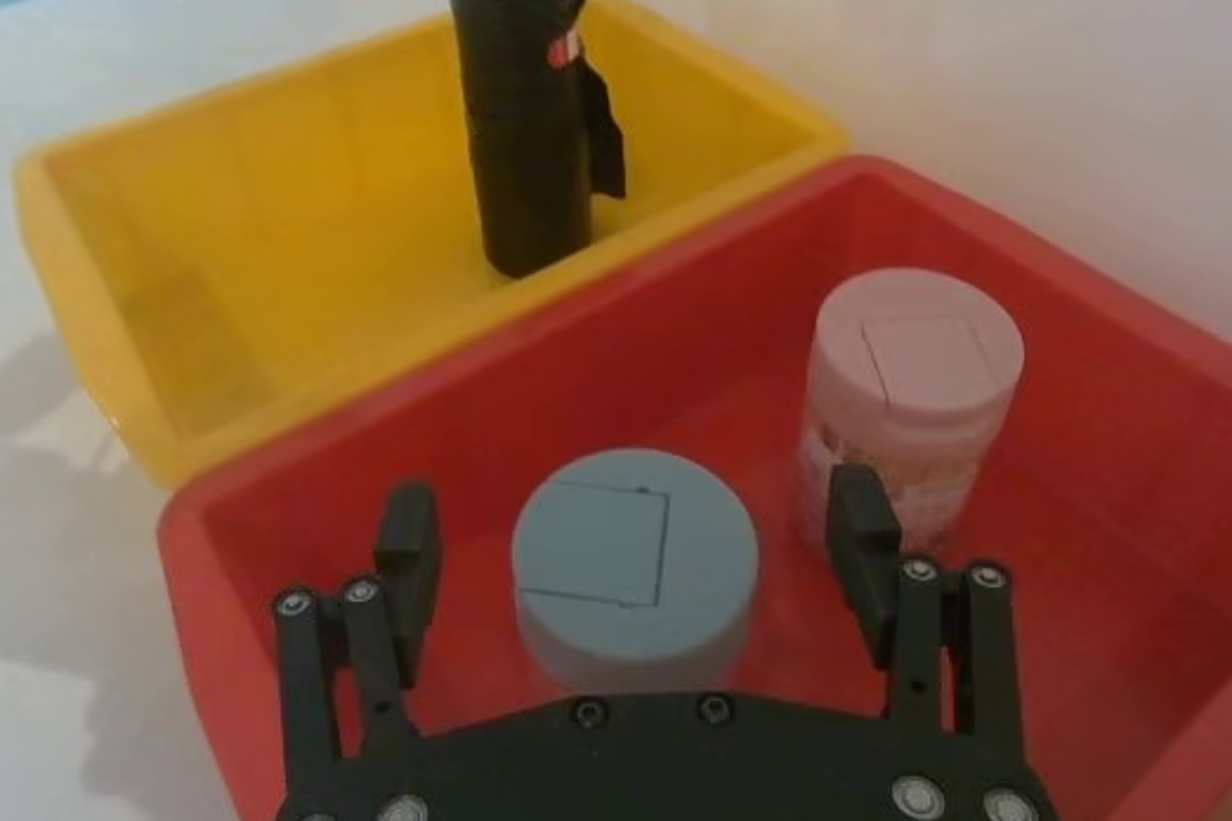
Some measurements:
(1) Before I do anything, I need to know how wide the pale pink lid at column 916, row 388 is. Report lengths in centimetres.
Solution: ~4.8 centimetres
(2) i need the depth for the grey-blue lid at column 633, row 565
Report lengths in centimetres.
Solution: ~17.9 centimetres
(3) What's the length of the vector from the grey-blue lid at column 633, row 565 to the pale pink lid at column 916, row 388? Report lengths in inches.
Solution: ~3.1 inches
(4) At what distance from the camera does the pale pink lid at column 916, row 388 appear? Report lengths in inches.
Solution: ~8.3 inches
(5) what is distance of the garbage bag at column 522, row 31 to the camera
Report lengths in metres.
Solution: ~0.286 metres
